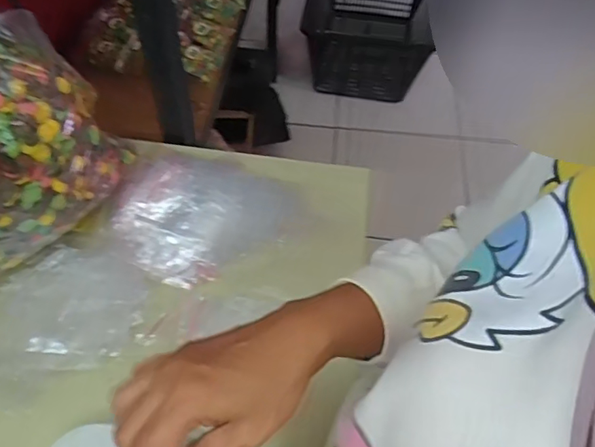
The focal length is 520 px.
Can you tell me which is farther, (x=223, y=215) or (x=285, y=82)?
(x=285, y=82)

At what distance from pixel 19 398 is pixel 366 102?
1449mm

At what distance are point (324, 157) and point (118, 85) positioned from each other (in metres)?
0.853

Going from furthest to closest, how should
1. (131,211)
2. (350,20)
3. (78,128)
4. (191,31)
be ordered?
(350,20) → (191,31) → (131,211) → (78,128)

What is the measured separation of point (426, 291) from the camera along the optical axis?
38.0 cm

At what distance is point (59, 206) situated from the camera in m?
0.574

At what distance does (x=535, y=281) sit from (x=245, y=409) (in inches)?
6.55

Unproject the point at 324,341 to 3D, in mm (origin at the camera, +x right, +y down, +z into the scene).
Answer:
(16, 72, 334)

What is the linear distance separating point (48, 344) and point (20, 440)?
10.2cm

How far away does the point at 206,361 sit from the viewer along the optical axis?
31.4 centimetres

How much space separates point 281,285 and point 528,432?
0.464 metres

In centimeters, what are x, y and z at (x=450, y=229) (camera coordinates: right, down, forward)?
(11.5, 0.4, 42.0)

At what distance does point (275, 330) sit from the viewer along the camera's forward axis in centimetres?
33.5

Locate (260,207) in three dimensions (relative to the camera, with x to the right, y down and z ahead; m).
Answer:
(-0.051, -0.022, 0.701)

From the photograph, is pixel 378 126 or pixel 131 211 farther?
pixel 378 126

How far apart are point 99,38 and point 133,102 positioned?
163mm

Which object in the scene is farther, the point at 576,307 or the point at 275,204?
the point at 275,204

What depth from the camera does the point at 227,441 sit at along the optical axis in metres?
0.311

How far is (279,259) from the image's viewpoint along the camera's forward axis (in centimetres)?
67.9

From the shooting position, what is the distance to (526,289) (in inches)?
10.49

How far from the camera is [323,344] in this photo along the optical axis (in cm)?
33.3

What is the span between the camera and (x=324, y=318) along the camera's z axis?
34.2 centimetres

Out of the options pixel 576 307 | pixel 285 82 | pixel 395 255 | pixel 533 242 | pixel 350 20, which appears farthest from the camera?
pixel 350 20
